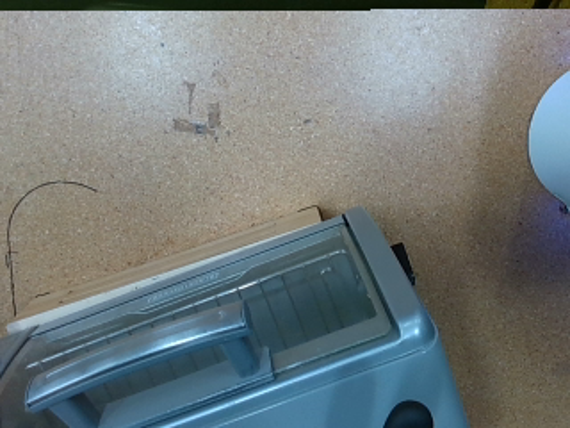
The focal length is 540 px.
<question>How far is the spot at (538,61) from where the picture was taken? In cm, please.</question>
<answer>51.7</answer>
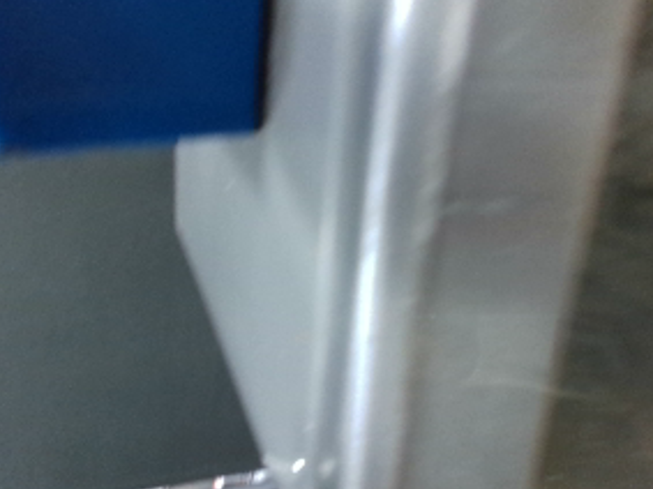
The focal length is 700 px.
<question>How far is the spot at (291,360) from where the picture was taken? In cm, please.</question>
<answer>10.7</answer>
